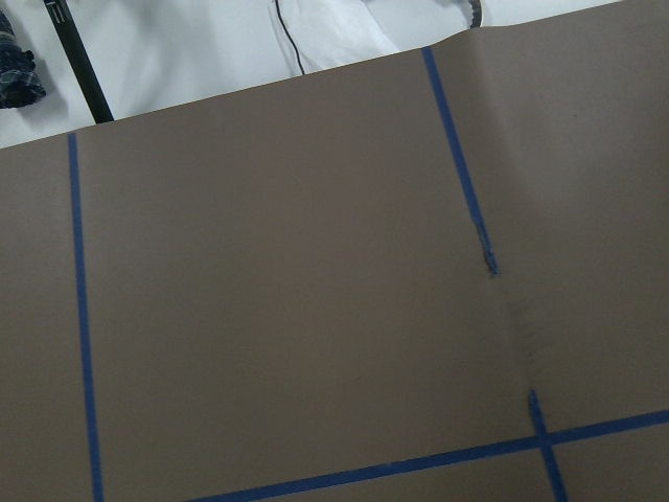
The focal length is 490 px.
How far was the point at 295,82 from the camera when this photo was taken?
523mm

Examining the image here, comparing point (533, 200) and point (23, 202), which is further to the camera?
point (23, 202)

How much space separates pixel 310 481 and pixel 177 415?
13.8 centimetres

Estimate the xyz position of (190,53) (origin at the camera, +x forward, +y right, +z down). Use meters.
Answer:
(0.666, -0.198, -0.274)

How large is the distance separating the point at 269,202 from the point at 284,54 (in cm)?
26.1

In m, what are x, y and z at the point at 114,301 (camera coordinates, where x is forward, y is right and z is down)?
(0.487, -0.221, 0.048)

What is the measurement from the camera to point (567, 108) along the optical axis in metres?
0.479

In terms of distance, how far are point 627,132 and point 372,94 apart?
0.822 ft

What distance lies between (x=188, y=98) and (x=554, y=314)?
51.8 centimetres

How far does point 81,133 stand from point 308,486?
439mm

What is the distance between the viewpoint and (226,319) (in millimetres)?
470

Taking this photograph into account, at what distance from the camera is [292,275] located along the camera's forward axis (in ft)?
1.549

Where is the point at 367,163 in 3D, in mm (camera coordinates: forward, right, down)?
(491, 33, -91)

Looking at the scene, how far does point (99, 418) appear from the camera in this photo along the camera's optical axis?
46.1cm

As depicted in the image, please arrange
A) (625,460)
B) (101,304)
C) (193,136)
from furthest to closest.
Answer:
(193,136)
(101,304)
(625,460)

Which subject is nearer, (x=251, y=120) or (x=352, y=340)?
(x=352, y=340)

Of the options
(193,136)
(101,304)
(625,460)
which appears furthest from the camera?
(193,136)

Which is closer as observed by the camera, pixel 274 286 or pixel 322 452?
pixel 322 452

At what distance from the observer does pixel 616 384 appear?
41.6 centimetres

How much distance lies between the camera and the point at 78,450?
457 mm

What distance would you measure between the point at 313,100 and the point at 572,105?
26.0 cm

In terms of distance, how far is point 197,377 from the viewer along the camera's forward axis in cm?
46.0

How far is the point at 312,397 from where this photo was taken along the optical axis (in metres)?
0.443
